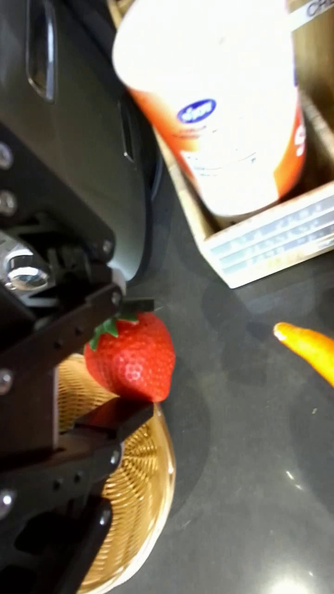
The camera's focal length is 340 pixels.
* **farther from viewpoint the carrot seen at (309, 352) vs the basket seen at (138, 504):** The basket
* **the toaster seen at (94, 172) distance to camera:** 28.9 cm
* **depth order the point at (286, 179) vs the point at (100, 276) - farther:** The point at (286, 179)
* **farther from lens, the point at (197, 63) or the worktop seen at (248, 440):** The worktop seen at (248, 440)
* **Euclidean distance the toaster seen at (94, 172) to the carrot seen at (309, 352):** 21.9 cm
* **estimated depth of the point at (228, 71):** 14.3 cm
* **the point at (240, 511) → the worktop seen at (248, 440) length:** 4.7 cm
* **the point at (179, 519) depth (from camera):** 26.0 cm
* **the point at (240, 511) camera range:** 24.5 cm
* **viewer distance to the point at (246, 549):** 23.6 cm
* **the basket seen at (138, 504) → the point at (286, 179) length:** 24.9 cm
